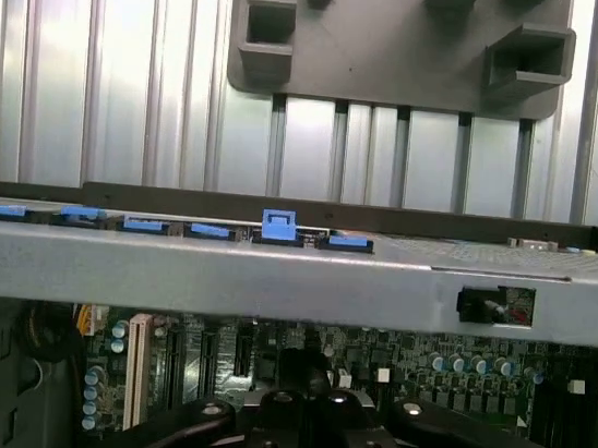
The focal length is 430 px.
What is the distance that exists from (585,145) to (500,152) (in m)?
0.06

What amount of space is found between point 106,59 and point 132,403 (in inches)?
8.35

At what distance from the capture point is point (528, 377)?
0.876ft

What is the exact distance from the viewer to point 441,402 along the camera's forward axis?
0.26m

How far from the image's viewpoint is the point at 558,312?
4.38 inches

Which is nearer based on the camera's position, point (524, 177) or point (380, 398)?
point (380, 398)

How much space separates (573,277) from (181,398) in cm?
22.1

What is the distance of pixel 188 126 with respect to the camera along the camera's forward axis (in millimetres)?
270

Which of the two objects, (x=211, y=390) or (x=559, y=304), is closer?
(x=559, y=304)

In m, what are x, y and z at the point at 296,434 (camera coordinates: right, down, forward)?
(-0.001, 0.044, 0.090)

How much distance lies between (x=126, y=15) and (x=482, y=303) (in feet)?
0.88

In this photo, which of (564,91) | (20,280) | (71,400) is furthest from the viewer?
(564,91)

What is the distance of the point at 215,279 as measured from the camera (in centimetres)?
10.5

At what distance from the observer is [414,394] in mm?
264

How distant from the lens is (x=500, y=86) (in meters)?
0.26

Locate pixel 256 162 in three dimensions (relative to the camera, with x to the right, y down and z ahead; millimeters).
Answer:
(-27, -39, 273)

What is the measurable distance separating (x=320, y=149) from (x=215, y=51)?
0.09 meters

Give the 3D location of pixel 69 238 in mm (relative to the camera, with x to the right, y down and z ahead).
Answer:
(-57, 3, 103)

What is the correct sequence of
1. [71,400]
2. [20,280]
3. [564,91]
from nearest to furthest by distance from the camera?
1. [20,280]
2. [71,400]
3. [564,91]

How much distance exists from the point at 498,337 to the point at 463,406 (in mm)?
180

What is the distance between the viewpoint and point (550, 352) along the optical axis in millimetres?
268

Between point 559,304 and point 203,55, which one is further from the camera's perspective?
point 203,55

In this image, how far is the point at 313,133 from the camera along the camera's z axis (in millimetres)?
275
